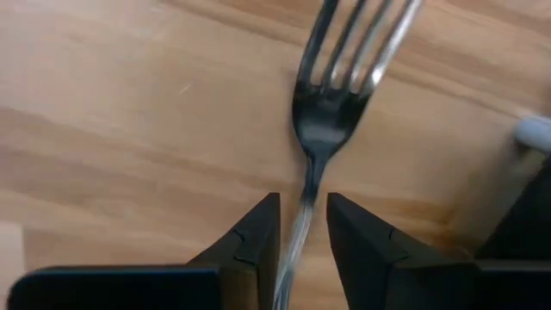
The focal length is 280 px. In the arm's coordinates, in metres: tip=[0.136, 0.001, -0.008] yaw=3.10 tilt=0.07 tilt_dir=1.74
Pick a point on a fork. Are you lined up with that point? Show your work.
Fork: at (320, 129)
Where the gripper would land: (304, 195)
Gap right in the image: about 0.005 m
Gap up in the image: about 0.027 m
Image right, in the arm's axes = (cos(yaw), sin(yaw)) = (cos(3.10), sin(3.10)) = (-0.999, 0.042)
Image up, in the arm's axes = (-sin(yaw), cos(yaw)) = (-0.042, -0.999)
Move = gap right * image right + gap up * image up = 0.005 * (-0.999, 0.042) + 0.027 * (-0.042, -0.999) = (-0.006, -0.027) m
Goal = tip + move = (0.136, 0.001) + (-0.006, -0.027) = (0.130, -0.026) m
Length of the move = sqrt((-0.006)^2 + (-0.027)^2) = 0.028 m
Lined up (within 0.02 m)? 0.028 >= 0.02, so no
